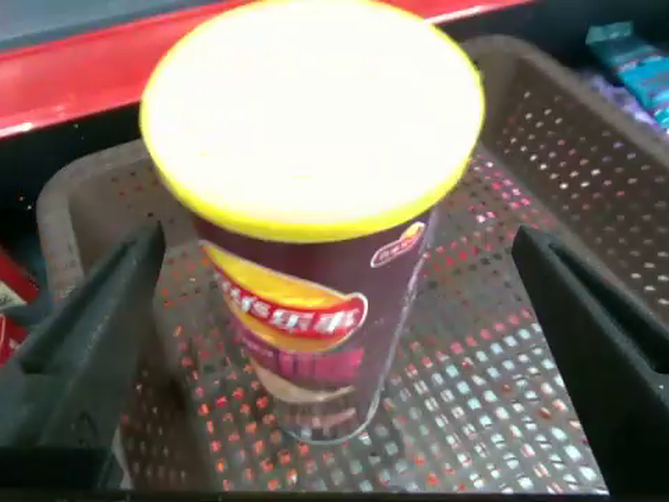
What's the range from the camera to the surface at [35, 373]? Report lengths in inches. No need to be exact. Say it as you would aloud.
three inches
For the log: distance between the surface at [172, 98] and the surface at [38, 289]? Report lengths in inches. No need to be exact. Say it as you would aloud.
twenty-three inches
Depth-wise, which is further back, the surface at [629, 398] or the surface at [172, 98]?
the surface at [172, 98]
